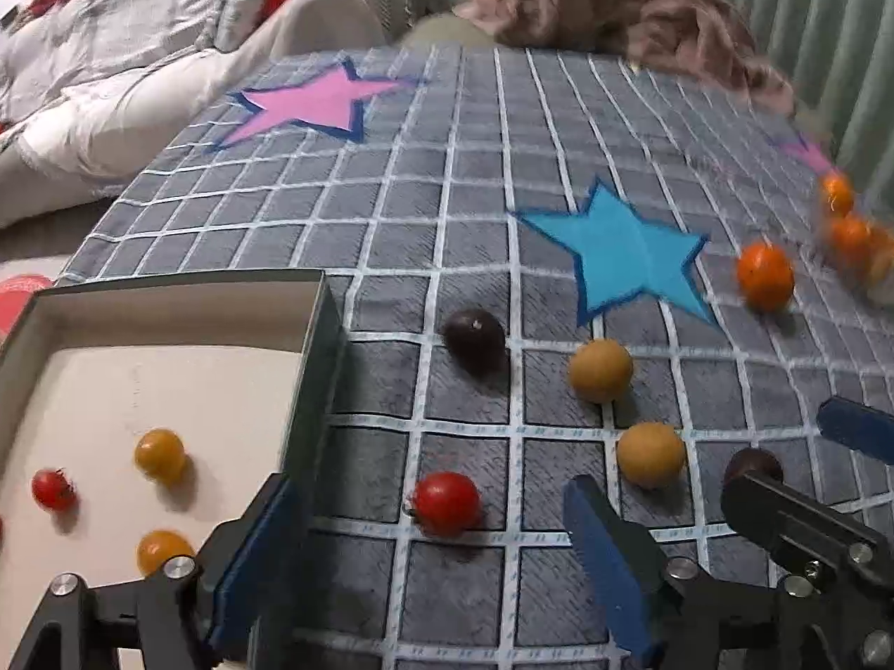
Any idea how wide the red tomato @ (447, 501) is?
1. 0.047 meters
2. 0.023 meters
2. 0.023 meters

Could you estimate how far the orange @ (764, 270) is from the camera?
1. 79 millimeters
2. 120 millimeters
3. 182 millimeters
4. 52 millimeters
3. 182 millimeters

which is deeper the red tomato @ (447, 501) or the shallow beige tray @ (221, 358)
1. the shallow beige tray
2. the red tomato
1. the shallow beige tray

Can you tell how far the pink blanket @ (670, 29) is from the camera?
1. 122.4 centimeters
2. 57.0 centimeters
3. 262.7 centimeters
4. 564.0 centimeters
2. 57.0 centimeters

